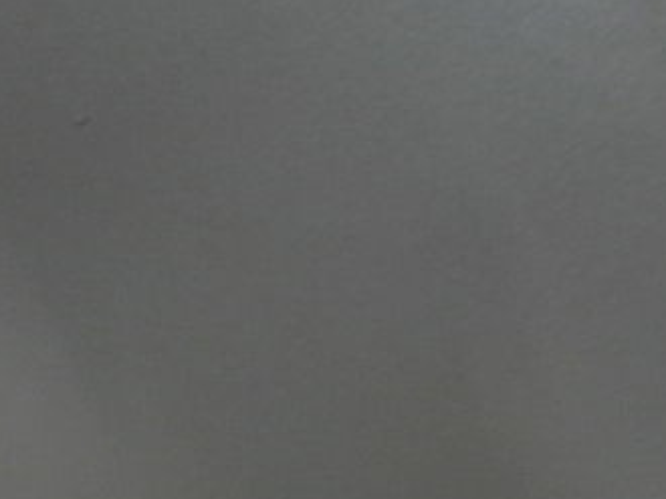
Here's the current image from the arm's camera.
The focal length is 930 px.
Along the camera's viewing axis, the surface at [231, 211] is 26.4 cm out.
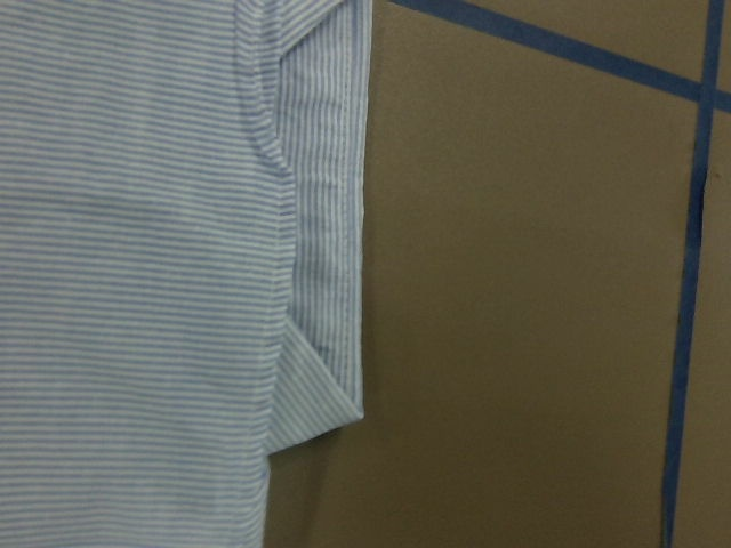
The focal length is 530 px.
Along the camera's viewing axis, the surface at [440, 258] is 21.0 cm out.
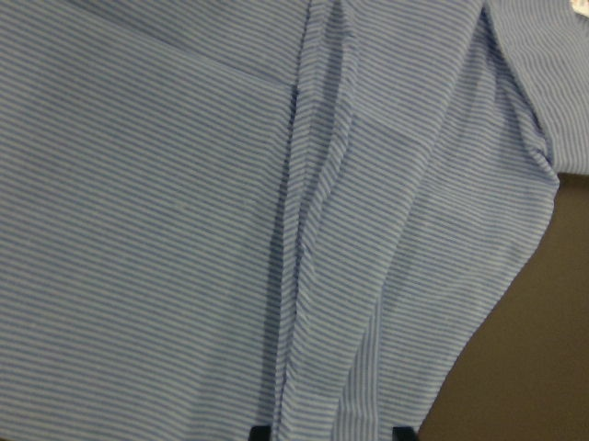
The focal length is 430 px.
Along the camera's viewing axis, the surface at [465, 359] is 19.8 cm out.
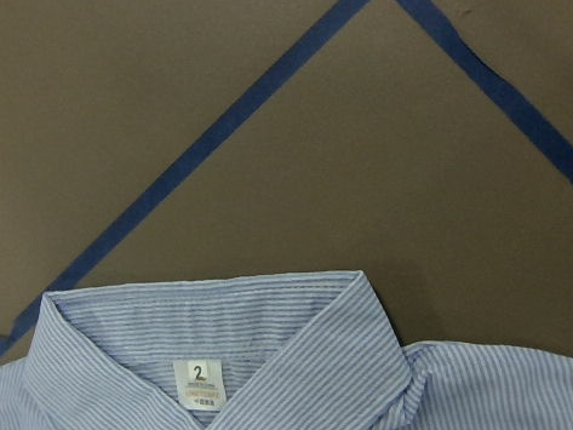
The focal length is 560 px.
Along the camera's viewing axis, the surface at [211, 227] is 26.2 cm out.
